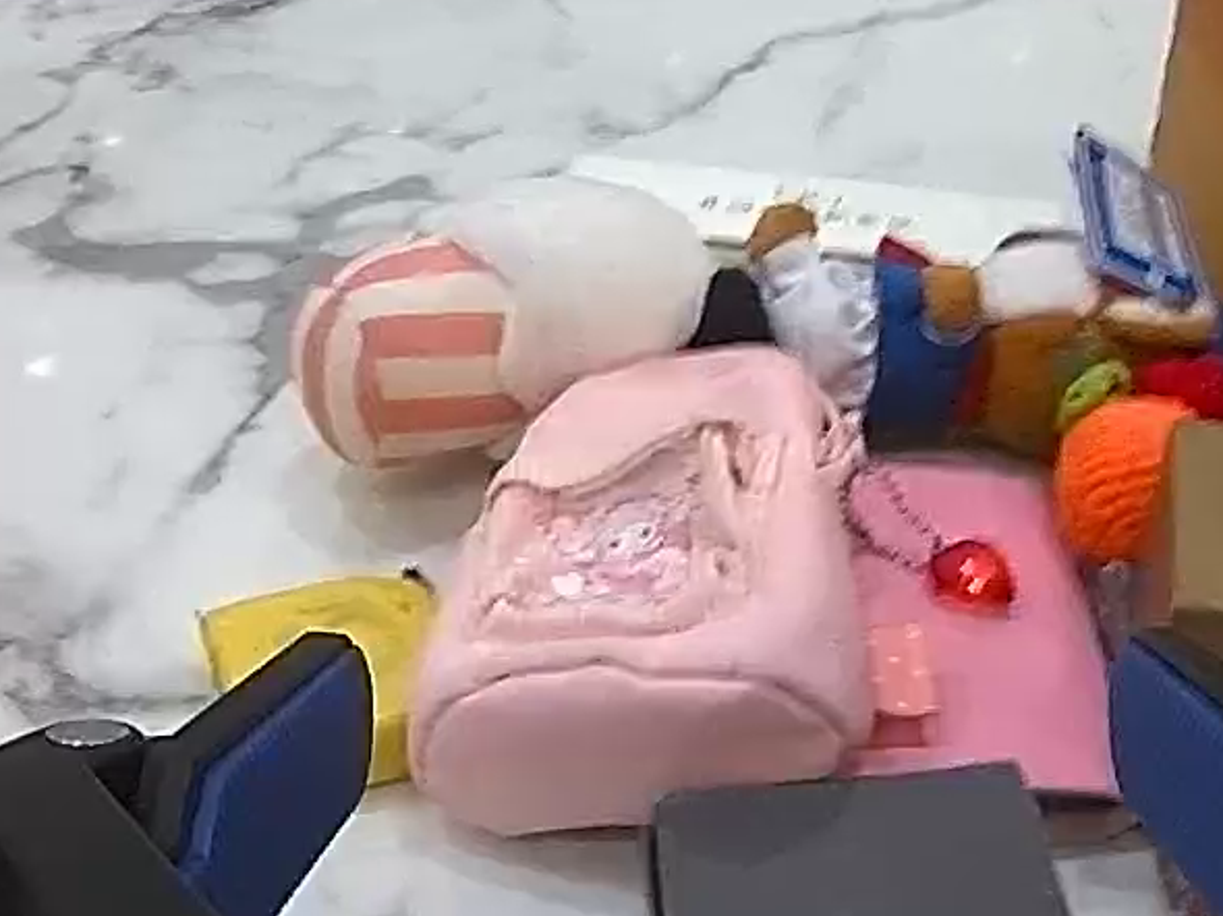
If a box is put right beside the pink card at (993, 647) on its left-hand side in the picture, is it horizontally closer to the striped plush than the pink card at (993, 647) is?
Yes
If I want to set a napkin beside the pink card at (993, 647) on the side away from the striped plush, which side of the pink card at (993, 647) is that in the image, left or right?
Right
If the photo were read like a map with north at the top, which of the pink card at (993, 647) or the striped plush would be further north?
The striped plush
